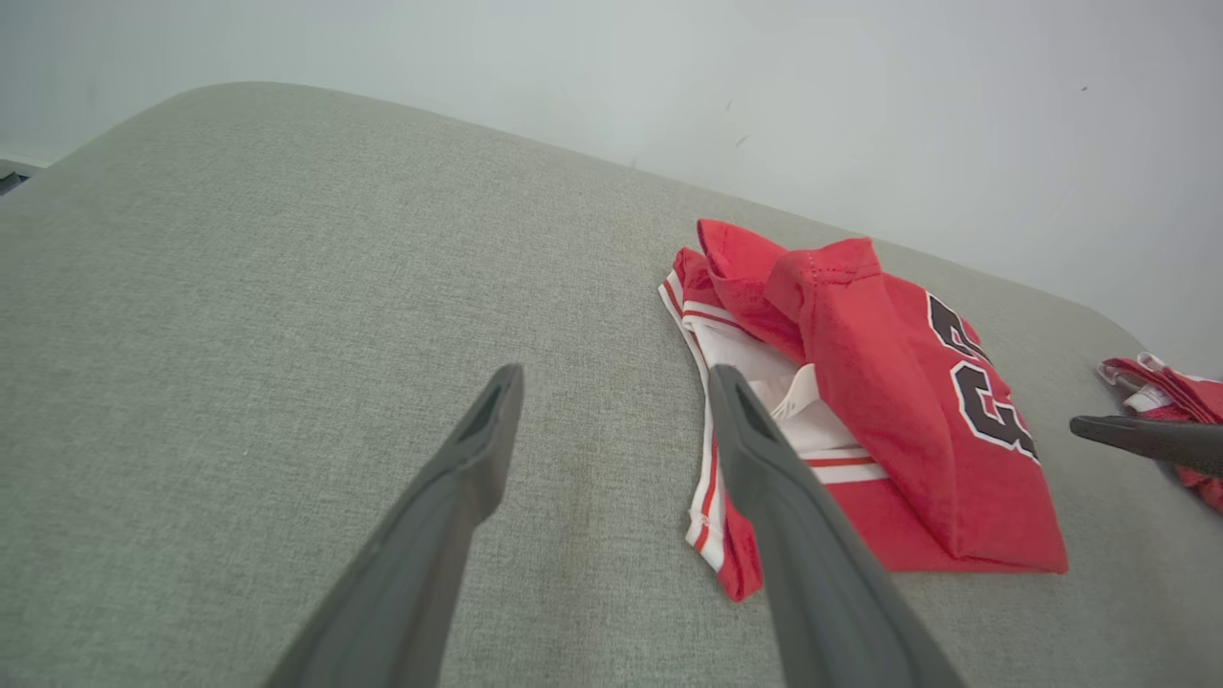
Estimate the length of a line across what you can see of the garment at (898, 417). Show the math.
Actual size ≈ 23.4 cm
Opposite edges: (700, 222), (1054, 571)
Size in pixels = sqrt((1054 - 700)^2 + (571 - 222)^2) = 497 px
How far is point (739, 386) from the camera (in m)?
0.09
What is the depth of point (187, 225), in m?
0.23
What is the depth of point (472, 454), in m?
0.08
